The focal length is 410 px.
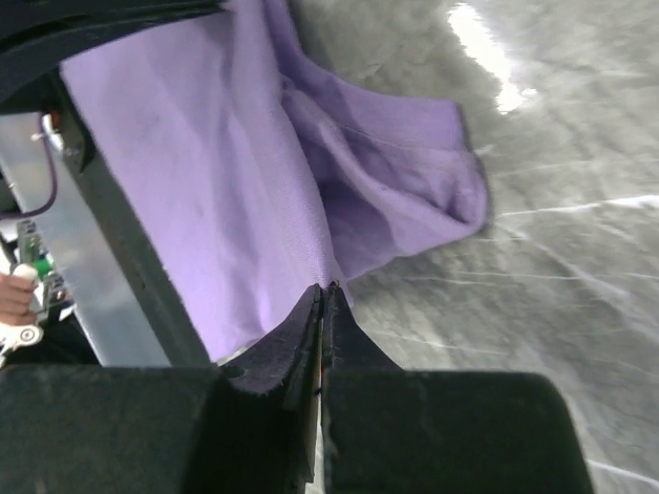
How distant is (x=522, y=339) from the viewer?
0.540 feet

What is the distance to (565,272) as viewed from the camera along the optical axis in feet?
0.472

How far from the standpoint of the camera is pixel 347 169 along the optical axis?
6.94 inches

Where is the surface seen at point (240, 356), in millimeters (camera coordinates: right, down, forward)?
(-19, 23, 87)

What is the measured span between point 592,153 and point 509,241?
42mm

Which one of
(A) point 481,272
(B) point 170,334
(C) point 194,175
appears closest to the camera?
(A) point 481,272

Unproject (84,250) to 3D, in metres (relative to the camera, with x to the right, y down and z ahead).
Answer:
(-0.352, 0.005, 0.598)

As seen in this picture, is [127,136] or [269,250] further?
[127,136]

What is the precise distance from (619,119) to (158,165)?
0.249m

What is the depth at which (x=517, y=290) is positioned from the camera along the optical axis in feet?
0.521

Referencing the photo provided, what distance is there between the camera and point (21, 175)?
0.744 m

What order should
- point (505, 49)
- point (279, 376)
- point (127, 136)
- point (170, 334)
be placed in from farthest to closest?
point (170, 334)
point (127, 136)
point (505, 49)
point (279, 376)

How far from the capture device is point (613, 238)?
130mm

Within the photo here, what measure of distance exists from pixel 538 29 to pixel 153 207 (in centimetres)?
25.4

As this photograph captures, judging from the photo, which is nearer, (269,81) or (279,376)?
(279,376)

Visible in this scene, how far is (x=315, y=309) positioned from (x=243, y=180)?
0.121 metres

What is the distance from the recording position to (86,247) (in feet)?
1.914

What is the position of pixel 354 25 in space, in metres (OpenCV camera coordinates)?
(0.010, -0.092, 0.169)

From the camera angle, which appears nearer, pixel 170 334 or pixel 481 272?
pixel 481 272

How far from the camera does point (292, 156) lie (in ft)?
0.583

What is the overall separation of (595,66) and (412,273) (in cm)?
10.7

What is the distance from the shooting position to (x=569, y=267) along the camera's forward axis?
14.3 cm

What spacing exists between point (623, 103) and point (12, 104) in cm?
52.0
